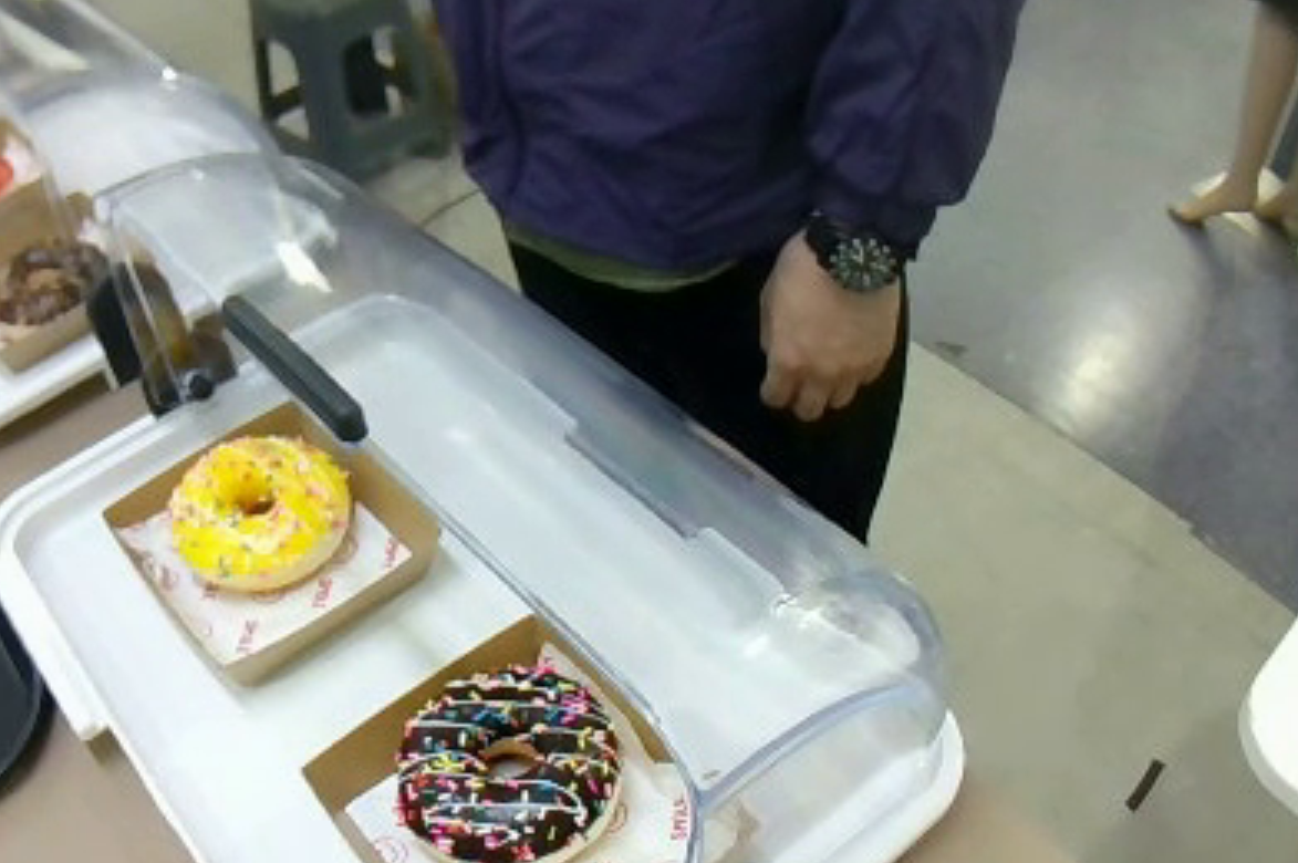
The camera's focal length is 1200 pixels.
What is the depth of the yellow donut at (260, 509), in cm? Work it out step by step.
Real size: about 9.4 cm
Edges: (170, 516), (350, 516)
Size in the image = 350 - 170 = 180 px
Depth = focal length * real size / size in the image = 1200 * 9.4 / 180 = 62.7 cm
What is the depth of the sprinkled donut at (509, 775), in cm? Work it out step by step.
Real size: about 9.0 cm
Edges: (400, 770), (619, 770)
Size in the image = 619 - 400 = 219 px
Depth = focal length * real size / size in the image = 1200 * 9.0 / 219 = 49.3 cm
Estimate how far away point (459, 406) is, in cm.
68.8
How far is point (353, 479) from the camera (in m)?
0.638
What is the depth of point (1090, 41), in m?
2.682
